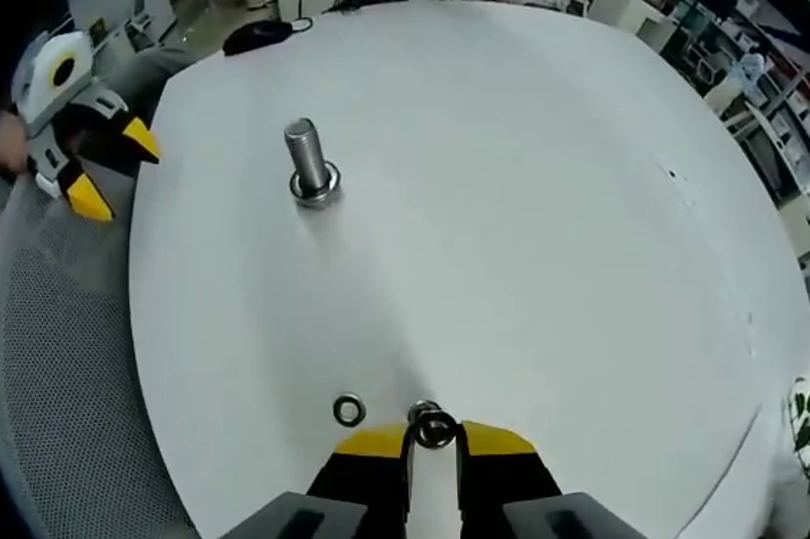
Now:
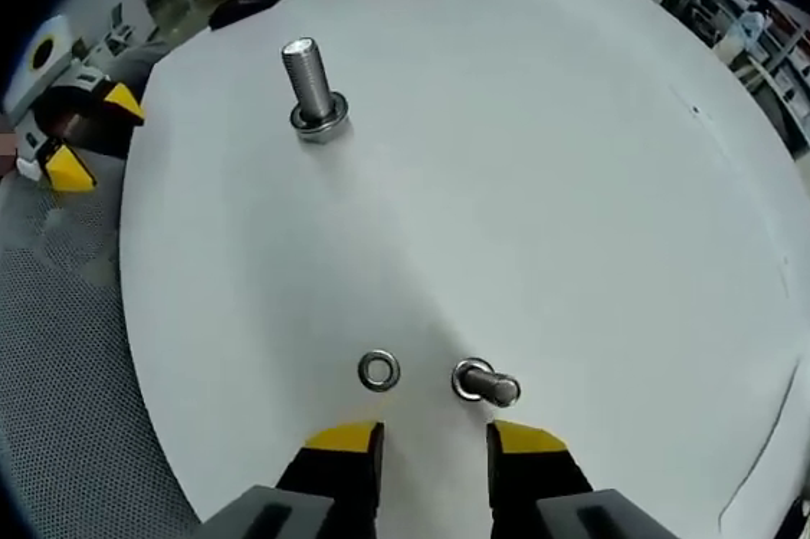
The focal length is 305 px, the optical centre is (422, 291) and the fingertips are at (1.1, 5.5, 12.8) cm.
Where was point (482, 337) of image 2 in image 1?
[447, 377]
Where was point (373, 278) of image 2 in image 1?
[356, 328]
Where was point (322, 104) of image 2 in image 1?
[319, 178]
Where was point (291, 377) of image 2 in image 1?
[280, 407]
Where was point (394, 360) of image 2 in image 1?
[361, 403]
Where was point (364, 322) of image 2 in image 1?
[342, 369]
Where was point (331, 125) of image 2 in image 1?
[325, 196]
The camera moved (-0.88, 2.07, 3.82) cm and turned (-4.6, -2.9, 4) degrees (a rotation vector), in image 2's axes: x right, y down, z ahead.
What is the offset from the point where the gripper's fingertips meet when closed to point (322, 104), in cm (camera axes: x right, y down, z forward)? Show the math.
In image 1: (319, 178)
Lens distortion: too large to triangulate
Depth by eye ≈ 14.4 cm
Right of the camera ≈ -5.7 cm
Down from the camera ≈ -10.8 cm
Offset = (right, down, depth) − fingertips = (-5.7, -10.8, 14.4) − (1.1, 5.5, 12.8) = (-6.8, -16.3, 1.6) cm
Would closing now pinch that exact spot? no
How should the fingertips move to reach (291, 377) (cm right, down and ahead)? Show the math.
In image 1: (280, 407)
Lens distortion: too large to triangulate
Depth by eye ≈ 13.7 cm
Right of the camera ≈ -6.5 cm
Down from the camera ≈ 4.3 cm
Offset = (right, down, depth) − fingertips = (-6.5, 4.3, 13.7) − (1.1, 5.5, 12.8) = (-7.6, -1.2, 0.9) cm
Would closing now pinch that exact spot? no
